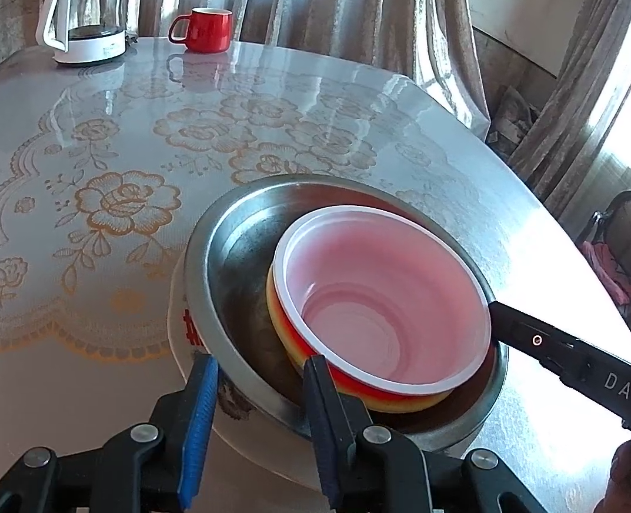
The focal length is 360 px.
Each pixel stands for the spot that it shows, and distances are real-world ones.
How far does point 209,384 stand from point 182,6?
71.94 inches

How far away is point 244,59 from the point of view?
61.1 cm

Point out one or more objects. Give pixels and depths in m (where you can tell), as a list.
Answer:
- glass kettle [90, 18]
- white-rimmed red plastic bowl [381, 306]: 0.216 m
- steel bowl [228, 259]: 0.178 m
- red mug [207, 30]: 0.561 m

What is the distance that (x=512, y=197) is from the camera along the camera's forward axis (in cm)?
51.9

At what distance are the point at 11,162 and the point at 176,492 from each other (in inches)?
14.33

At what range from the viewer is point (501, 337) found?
0.565 ft

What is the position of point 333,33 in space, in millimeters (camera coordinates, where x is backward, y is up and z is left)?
(-1543, 1091, -129)

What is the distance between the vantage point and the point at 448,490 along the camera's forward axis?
0.216ft

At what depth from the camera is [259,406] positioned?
0.392 ft

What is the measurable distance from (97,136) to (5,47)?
72.04 inches

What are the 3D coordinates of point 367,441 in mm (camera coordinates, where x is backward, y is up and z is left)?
(-75, -42, -13)

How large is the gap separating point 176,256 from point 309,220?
11.0 centimetres

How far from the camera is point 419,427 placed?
13.9 cm

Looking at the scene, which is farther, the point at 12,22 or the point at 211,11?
the point at 12,22

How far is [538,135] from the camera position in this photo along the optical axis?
202.7 centimetres

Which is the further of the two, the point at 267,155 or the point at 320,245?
the point at 267,155

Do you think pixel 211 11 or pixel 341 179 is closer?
pixel 341 179

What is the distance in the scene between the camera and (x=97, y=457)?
2.30 inches
